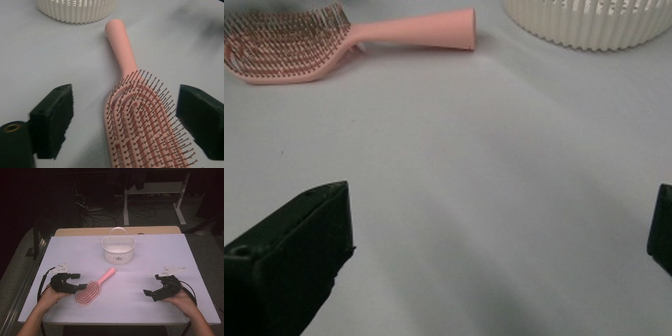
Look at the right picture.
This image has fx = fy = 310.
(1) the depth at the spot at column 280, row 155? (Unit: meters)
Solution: Looks like 0.218 meters.
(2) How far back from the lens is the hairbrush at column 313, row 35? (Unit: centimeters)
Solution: Around 27.9 centimeters.
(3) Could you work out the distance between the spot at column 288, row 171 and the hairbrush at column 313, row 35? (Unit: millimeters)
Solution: I'd say 140 millimeters.
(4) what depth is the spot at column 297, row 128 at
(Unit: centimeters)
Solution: Close to 23.2 centimeters.
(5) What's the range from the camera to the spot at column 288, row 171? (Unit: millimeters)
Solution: The depth is 209 millimeters.
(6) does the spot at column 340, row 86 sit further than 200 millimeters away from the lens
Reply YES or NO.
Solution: YES.
